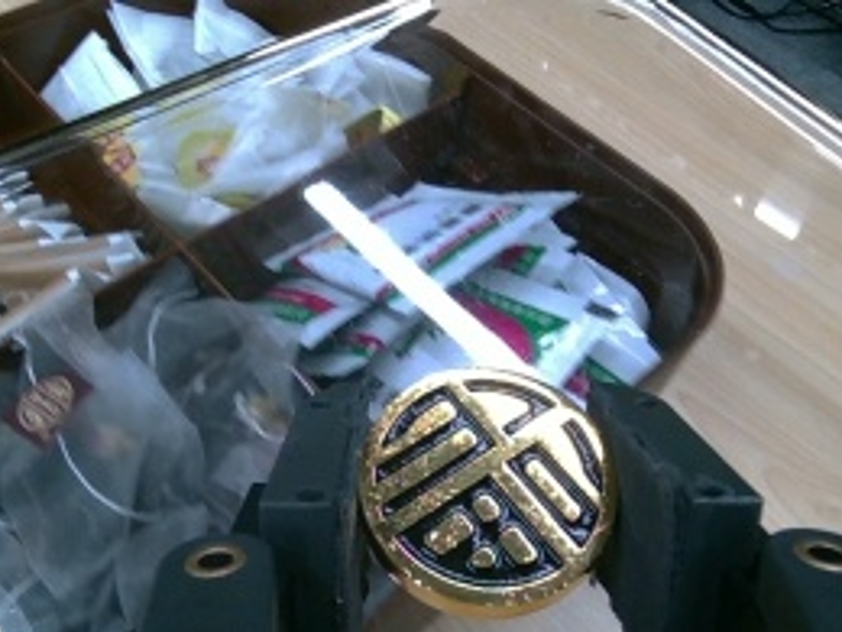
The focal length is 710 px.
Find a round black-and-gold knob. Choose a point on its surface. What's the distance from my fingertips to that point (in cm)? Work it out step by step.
Where the fingertips would meet: pixel (472, 429), depth: about 11.2 cm
Round black-and-gold knob: pixel (487, 478), depth: about 8.9 cm
Ahead = object depth - fingertip depth = 8.9 - 11.2 = -2.3 cm
Right of the fingertips: about 0.0 cm
Down from the fingertips: about 0.5 cm
Distance = sqrt(ahead^2 + right^2 + down^2) = sqrt((-2.3)^2 + 0.0^2 + 0.5^2) = 2.4 cm
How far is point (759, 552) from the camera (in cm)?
7.1
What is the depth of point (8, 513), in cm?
16.9
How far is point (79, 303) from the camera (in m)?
0.199
